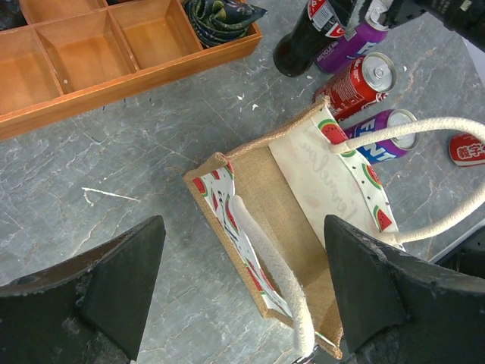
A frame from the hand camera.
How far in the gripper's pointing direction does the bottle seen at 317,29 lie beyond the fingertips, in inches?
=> 11.2 inches along the approach axis.
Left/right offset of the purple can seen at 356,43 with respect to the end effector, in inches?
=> For the purple can seen at 356,43: 6.1 inches right.
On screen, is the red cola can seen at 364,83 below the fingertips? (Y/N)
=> N.
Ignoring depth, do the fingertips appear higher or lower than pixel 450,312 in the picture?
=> In the picture, the fingertips appear higher than pixel 450,312.
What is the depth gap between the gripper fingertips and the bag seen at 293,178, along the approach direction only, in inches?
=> 7.3 inches or so.
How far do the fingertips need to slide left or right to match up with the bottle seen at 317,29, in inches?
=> 3.5 inches right, roughly.
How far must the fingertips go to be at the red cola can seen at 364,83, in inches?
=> About 11.6 inches straight-line.
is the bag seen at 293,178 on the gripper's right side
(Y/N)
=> Y
